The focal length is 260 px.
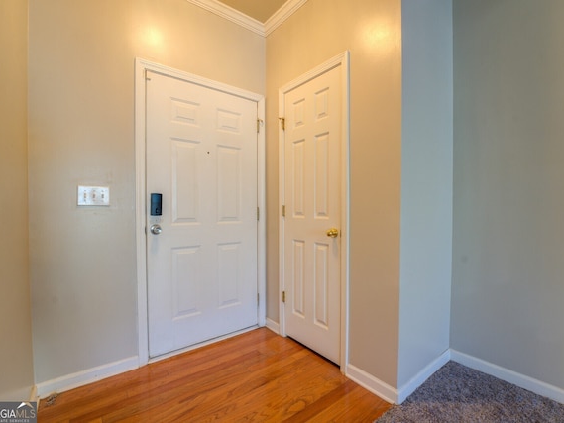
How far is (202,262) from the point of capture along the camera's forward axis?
82.0 inches

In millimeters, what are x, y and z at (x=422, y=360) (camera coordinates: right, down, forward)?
(901, 948, 1604)

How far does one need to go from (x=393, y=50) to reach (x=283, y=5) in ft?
3.94

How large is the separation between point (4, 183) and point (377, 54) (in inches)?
80.2

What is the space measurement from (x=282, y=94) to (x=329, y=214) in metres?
1.14

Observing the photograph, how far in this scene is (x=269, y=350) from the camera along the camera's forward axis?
6.61 feet

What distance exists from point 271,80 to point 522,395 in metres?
2.86

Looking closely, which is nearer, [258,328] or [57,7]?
[57,7]

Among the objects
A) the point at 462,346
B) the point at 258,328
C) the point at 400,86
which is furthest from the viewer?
the point at 258,328

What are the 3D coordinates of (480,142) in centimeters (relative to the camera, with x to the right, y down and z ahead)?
(136, -47, 170)

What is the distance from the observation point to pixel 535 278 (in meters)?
1.49

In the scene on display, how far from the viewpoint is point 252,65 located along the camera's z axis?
7.66 feet

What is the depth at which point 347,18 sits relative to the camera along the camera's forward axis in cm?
167

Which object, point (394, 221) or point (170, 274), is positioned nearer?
point (394, 221)

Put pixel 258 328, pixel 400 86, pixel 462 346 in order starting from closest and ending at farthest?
pixel 400 86 → pixel 462 346 → pixel 258 328

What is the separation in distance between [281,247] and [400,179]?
1.17 meters

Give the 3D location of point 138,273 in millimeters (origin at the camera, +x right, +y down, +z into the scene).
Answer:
(-990, 432, 1809)

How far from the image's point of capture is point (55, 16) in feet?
5.11

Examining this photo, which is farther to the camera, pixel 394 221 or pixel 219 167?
pixel 219 167

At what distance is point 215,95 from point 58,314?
1834 mm

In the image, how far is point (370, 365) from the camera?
1.56 m

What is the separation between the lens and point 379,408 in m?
1.40

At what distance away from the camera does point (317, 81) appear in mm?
1881
